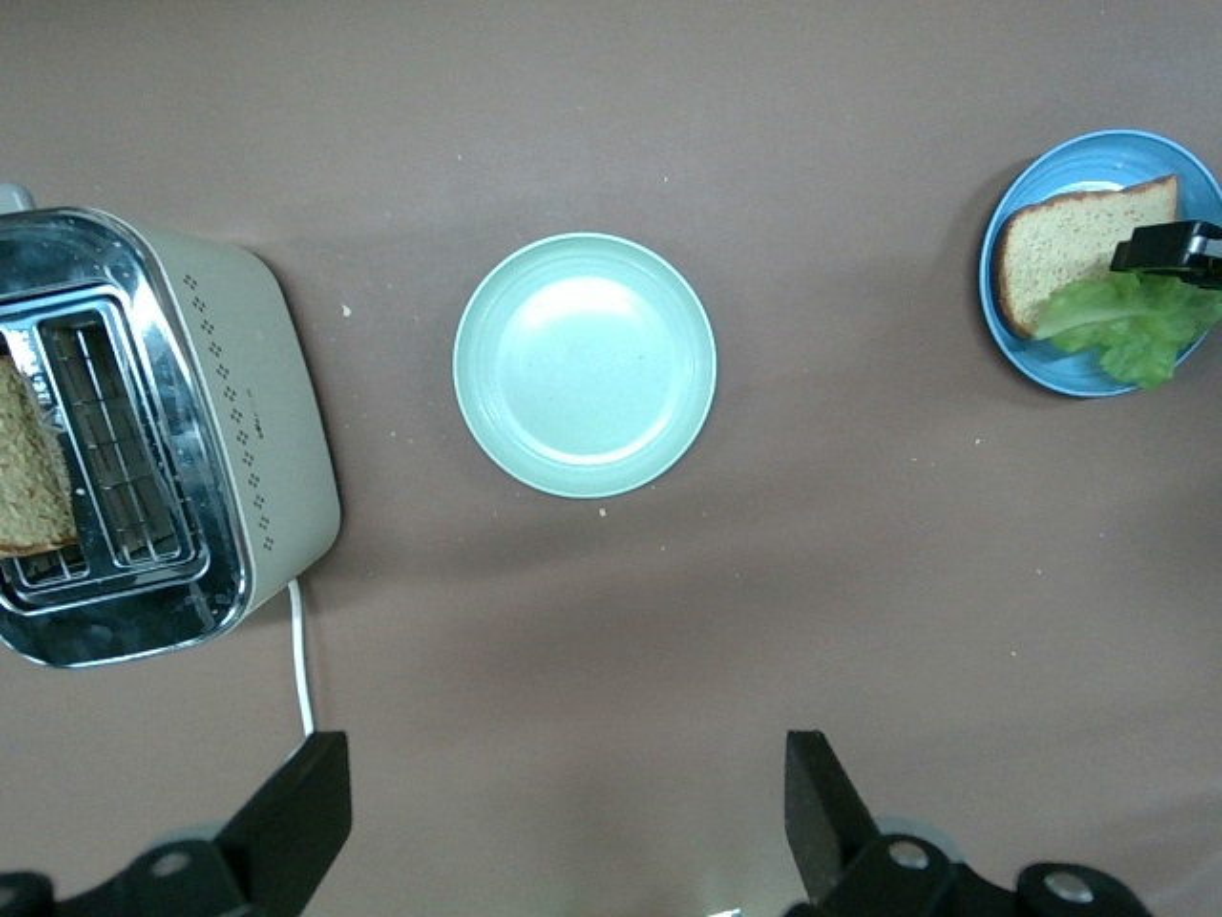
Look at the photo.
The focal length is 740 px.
If this photo were cut into a left photo and a right photo, which one, left or right, would the toaster mostly fit into?
A. right
B. left
B
If a marble started at the toaster and rolled straight toward the left edge of the photo, would it cross the photo's centre line?
A. yes
B. no
B
